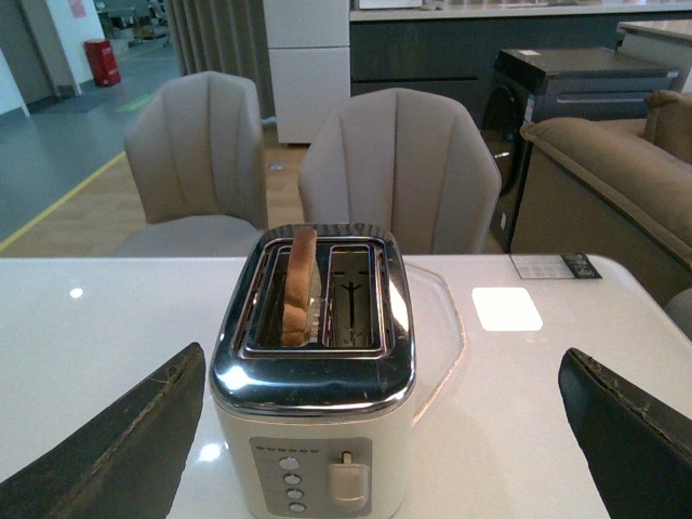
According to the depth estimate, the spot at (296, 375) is 29.6 cm from the camera.
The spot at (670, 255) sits 105.3 cm from the camera.
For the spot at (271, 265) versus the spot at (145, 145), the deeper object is the spot at (145, 145).
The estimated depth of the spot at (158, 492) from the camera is 8.0 cm.
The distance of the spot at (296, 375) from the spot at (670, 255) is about 113.3 cm.
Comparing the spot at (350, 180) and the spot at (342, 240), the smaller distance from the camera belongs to the spot at (342, 240).
